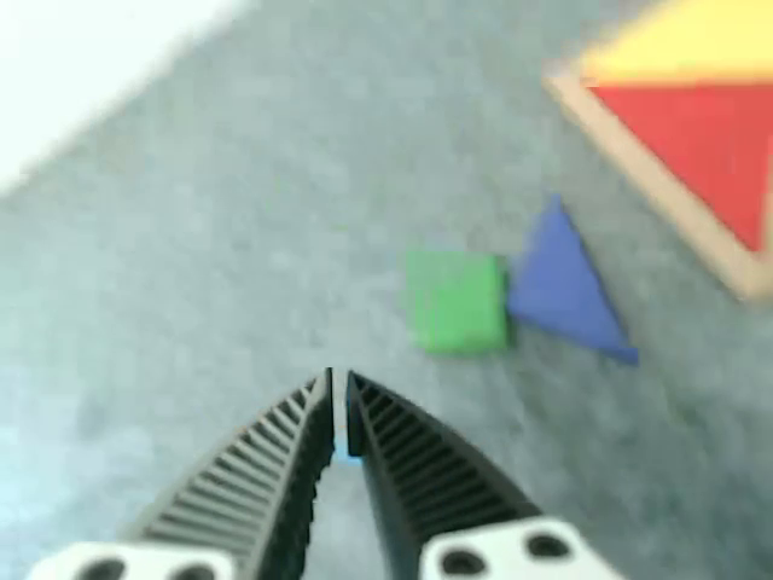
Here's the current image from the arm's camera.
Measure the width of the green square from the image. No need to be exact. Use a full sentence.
The breadth of the green square is about 37 mm.
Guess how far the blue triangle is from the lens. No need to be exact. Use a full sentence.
The distance between the camera and the blue triangle comes out to 195 mm.
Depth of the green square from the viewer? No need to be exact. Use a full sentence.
Relative to the camera, the green square sits at a depth of 210 mm.
